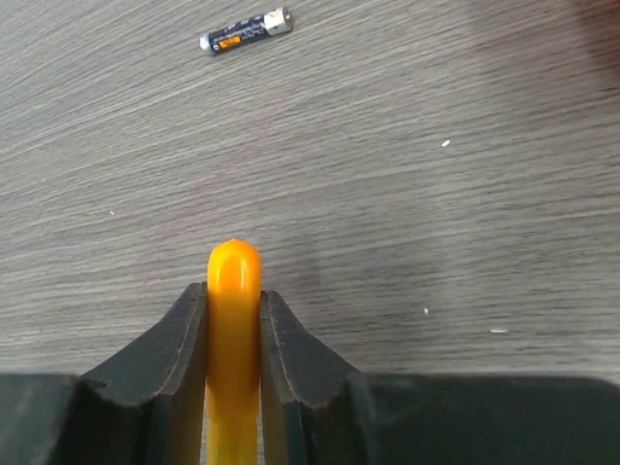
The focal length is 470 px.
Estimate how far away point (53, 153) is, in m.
0.267
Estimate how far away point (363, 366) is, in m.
0.161
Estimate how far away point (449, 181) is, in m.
0.158
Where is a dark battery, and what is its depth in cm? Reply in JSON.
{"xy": [273, 23], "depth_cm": 19.8}
